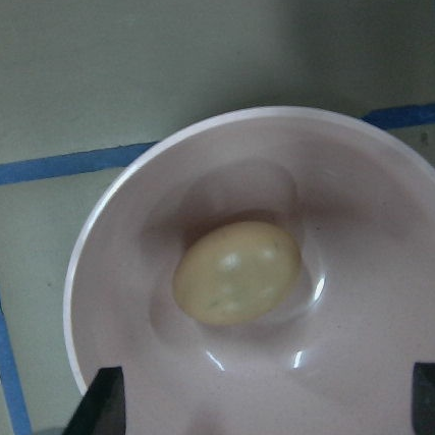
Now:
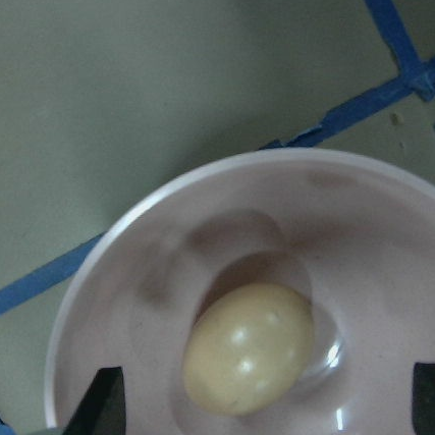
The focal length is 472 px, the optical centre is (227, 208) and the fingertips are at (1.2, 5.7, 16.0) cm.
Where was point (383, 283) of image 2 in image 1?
[366, 267]
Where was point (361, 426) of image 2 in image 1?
[313, 370]
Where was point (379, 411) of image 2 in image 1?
[332, 362]
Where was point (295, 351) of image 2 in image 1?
[274, 290]
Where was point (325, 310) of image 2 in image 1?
[307, 270]
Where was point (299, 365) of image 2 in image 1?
[272, 302]
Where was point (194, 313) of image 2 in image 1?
[198, 231]
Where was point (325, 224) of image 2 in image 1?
[336, 201]
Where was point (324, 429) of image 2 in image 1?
[280, 363]
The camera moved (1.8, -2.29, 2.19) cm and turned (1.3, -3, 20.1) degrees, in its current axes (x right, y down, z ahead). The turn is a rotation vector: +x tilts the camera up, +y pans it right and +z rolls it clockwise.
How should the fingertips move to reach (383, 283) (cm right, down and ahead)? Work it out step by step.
Same point in image 1: (366, 267)
Lens distortion: small
With the camera's turn undone = (366, 267) rotated by (-1.3, 3, -20.1) degrees = (407, 222)
Disparity in y = 222 - 283 = -61 px
Pixels from centre = 222 - 208 = 14 px
Depth = (focal length * move down - pixels from centre * move ahead) / disparity = (472 * (-2.29) - 14 * 2.19) / (-61) = (-1080.88 - 30.66) / (-61) = -1111.54 / (-61) = 18.2 cm
Right of the camera = (x - centre x) * depth / focal length = (383 - 227) * 18.2 / 472 = 6.0 cm
Down from the camera = (y - centre y) * depth / focal length = (283 - 208) * 18.2 / 472 = 2.9 cm
Offset = (right, down, depth) - fingertips = (6.0, 2.9, 18.2) - (1.2, 5.7, 16.0) = (4.8, -2.8, 2.2) cm
Is that point where the fingertips would close? no
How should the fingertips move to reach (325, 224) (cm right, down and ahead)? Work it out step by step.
Same point in image 1: (336, 201)
Lens distortion: small
With the camera's turn undone = (336, 201) rotated by (-1.3, 3, -20.1) degrees = (354, 170)
Disparity in y = 170 - 224 = -54 px
Pixels from centre = 170 - 208 = -38 px
Depth = (focal length * move down - pixels from centre * move ahead) / disparity = (472 * (-2.29) - (-38) * 2.19) / (-54) = (-1080.88 - (-83.22)) / (-54) = -997.66 / (-54) = 18.5 cm
Right of the camera = (x - centre x) * depth / focal length = (325 - 227) * 18.5 / 472 = 3.8 cm
Down from the camera = (y - centre y) * depth / focal length = (224 - 208) * 18.5 / 472 = 0.6 cm
Offset = (right, down, depth) - fingertips = (3.8, 0.6, 18.5) - (1.2, 5.7, 16.0) = (2.6, -5.1, 2.5) cm
Is that point where the fingertips would close? no
